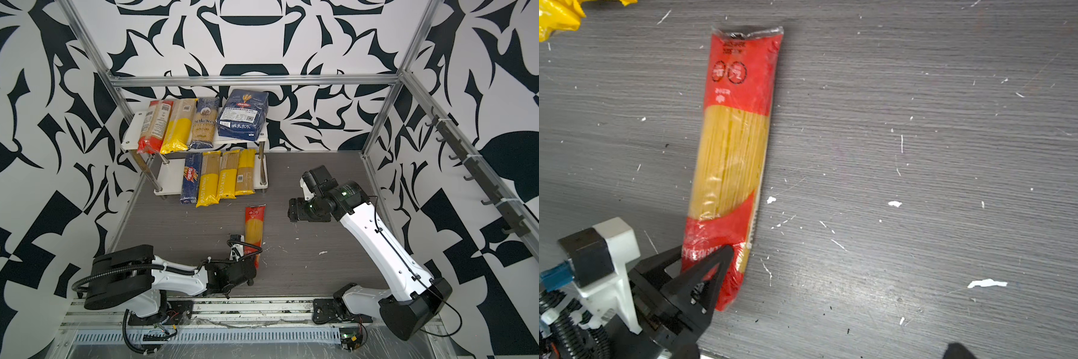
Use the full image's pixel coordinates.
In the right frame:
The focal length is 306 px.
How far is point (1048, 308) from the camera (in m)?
0.285
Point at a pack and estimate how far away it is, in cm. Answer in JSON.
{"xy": [736, 134], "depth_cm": 30.7}
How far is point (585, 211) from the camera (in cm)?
42.7
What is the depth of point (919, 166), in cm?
30.6
